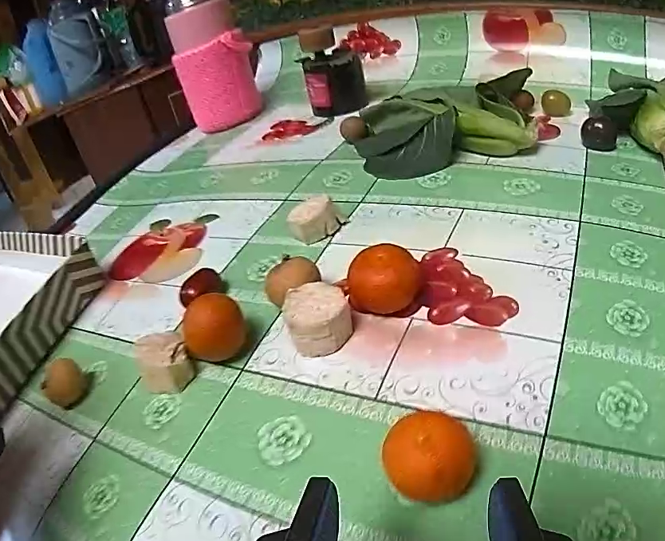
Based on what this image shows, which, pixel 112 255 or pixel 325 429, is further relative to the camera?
pixel 112 255

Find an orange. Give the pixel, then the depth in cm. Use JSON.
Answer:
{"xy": [430, 457], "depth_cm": 14.1}

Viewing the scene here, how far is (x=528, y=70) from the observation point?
14.63 inches

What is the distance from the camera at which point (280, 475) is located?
0.174m

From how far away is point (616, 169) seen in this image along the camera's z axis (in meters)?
0.295

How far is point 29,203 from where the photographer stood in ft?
6.863

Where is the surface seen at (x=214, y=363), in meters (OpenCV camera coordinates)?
(-0.059, 0.043, 0.234)

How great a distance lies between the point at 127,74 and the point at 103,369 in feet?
4.942

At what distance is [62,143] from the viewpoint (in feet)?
6.305

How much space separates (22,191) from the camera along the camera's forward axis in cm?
205.3

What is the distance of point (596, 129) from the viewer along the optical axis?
0.315m

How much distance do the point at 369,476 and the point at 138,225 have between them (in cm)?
31.0

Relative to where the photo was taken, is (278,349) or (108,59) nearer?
(278,349)

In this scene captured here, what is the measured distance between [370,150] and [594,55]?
0.288 m

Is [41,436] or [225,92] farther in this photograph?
[225,92]

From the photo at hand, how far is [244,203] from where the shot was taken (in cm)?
36.2

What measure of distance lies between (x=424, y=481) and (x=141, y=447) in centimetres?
13.2

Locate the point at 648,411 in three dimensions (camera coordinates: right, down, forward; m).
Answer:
(0.119, 0.049, 0.153)
